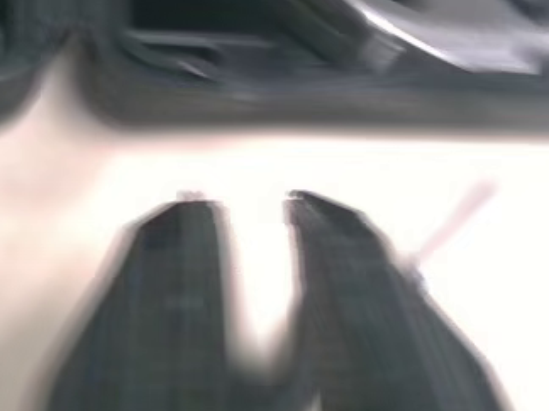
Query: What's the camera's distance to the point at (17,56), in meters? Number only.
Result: 0.134
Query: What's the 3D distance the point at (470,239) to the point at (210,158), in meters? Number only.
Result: 0.073
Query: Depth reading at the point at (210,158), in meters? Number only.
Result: 0.166
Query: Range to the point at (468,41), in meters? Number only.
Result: 0.176
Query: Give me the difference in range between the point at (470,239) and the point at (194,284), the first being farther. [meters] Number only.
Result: 0.111
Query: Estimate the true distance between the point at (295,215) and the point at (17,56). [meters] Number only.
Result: 0.080
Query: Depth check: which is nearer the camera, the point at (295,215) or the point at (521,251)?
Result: point at (295,215)
